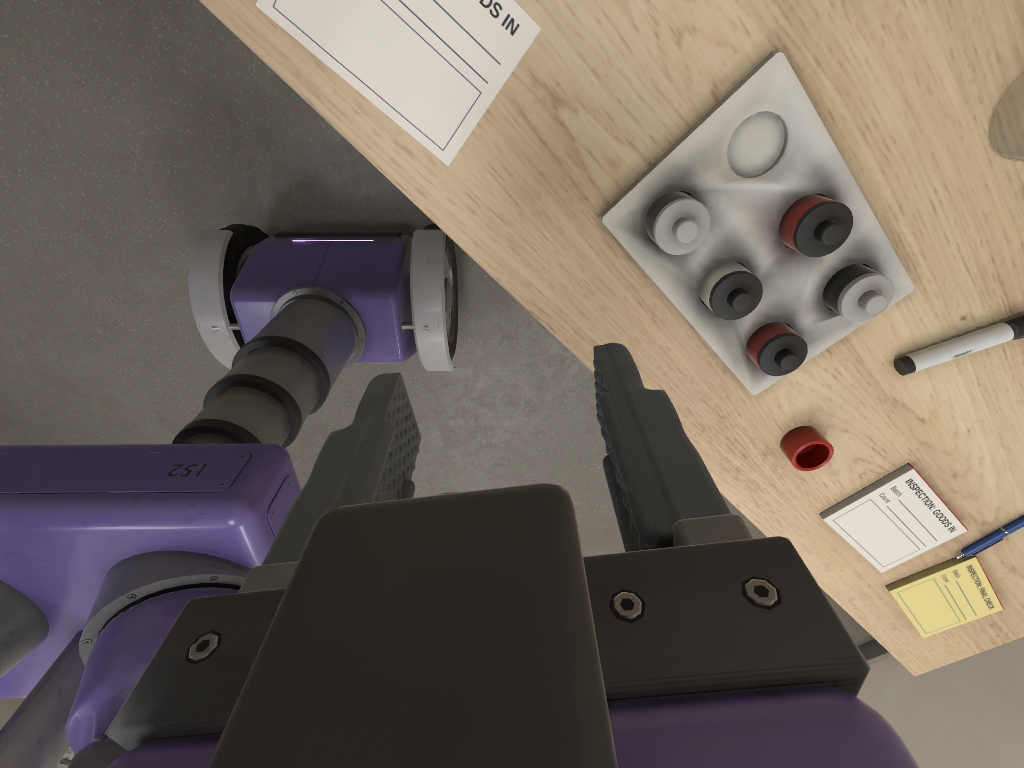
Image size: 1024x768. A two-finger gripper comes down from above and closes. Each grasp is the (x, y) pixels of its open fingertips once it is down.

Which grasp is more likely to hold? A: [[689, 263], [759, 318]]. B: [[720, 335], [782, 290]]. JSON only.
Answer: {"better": "A", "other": "misses"}

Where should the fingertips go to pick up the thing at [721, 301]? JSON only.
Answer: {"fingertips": [[699, 317], [759, 259]]}

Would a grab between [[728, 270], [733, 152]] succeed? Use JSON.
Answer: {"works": false, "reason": "misses"}

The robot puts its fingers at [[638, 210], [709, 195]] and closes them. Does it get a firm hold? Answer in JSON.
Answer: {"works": true}

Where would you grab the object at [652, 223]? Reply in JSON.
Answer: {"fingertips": [[646, 255], [704, 185]]}

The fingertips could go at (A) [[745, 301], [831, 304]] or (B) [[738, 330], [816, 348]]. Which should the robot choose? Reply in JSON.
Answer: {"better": "B", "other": "misses"}

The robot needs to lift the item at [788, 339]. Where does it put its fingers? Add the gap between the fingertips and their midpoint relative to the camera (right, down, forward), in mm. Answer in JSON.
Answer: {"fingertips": [[744, 370], [805, 321]], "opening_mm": 61, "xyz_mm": [228, -32, 408]}

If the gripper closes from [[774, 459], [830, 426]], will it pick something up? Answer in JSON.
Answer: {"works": true}

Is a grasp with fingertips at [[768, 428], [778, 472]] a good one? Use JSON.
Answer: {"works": false, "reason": "slips"}

